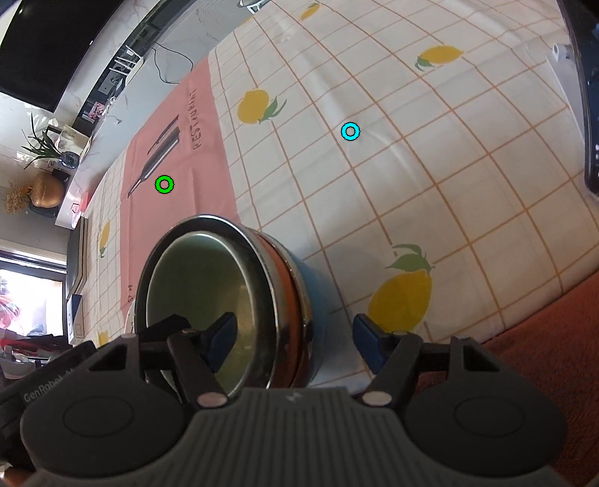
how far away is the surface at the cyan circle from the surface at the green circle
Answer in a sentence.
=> Taking depth into account, the surface at the green circle and the surface at the cyan circle are 29.7 cm apart.
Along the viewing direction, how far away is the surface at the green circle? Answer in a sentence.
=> The distance between the camera and the surface at the green circle comes out to 38.8 cm.
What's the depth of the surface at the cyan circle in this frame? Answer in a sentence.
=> The camera is separated from the surface at the cyan circle by 22.5 cm.
